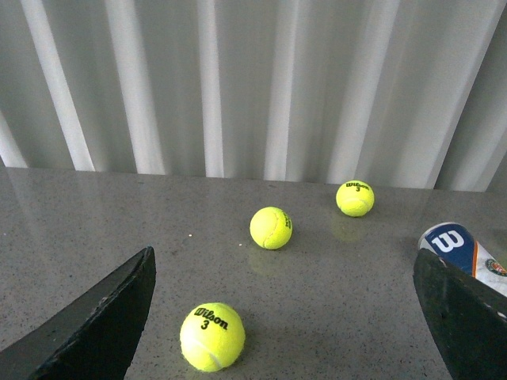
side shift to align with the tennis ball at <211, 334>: Left: 49 mm
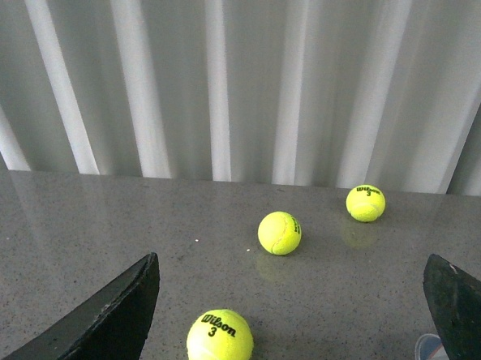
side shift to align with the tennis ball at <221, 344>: Left: 45 mm
